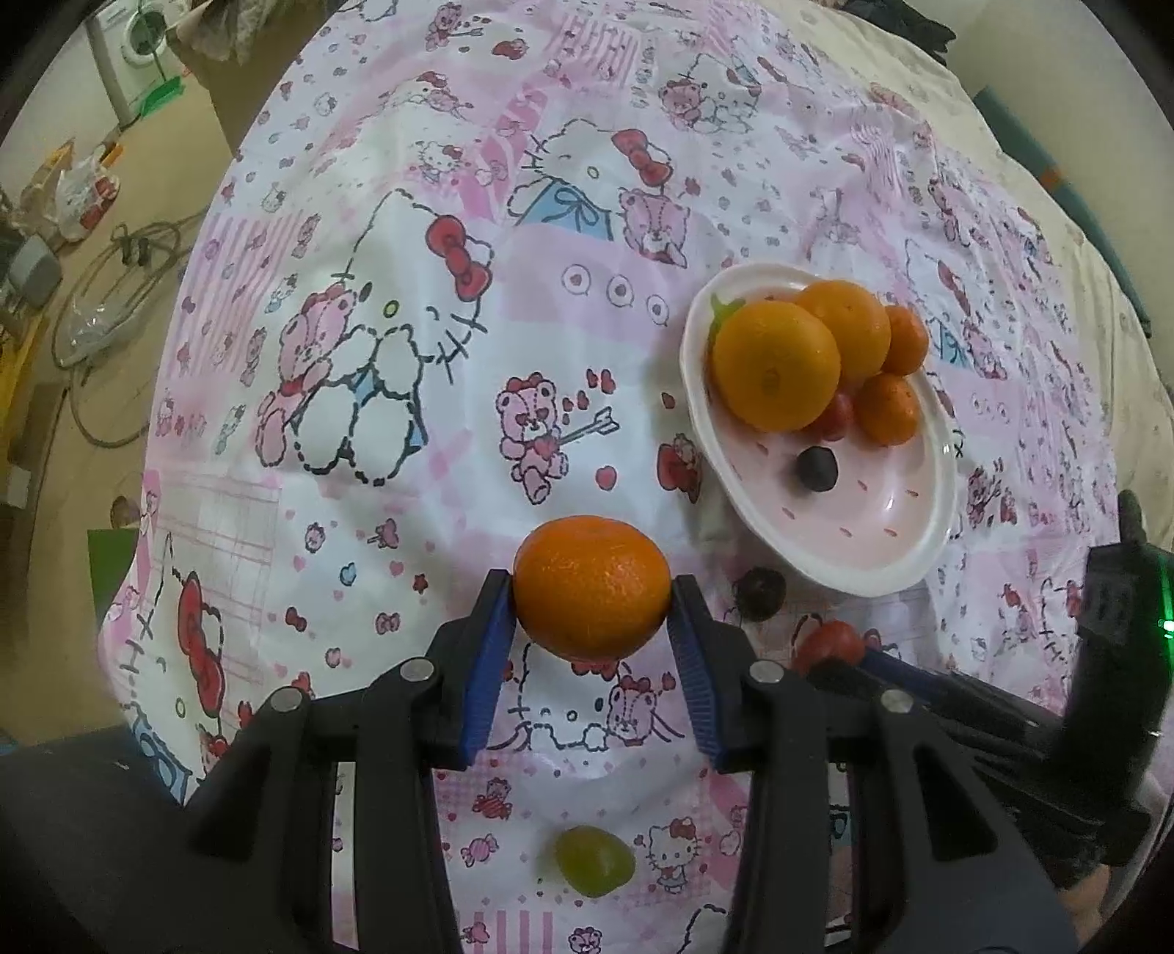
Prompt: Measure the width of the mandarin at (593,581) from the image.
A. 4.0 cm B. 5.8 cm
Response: A

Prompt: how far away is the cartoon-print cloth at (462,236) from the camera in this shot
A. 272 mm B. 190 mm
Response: B

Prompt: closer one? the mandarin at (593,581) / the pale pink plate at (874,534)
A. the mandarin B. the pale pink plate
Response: A

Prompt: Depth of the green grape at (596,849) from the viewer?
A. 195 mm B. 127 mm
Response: B

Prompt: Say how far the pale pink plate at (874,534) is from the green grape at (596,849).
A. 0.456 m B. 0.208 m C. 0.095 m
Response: B

